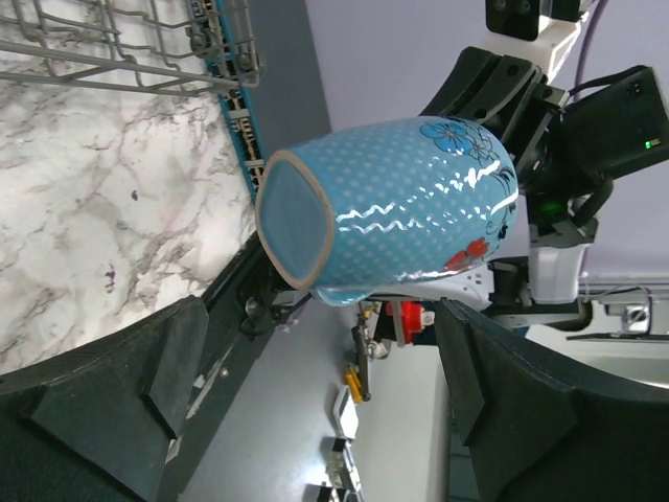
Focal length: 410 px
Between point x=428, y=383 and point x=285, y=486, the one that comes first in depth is point x=285, y=486.
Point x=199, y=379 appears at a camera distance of 47 cm.
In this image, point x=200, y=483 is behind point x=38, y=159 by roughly 16 cm.
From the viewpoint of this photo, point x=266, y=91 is 56 cm away.
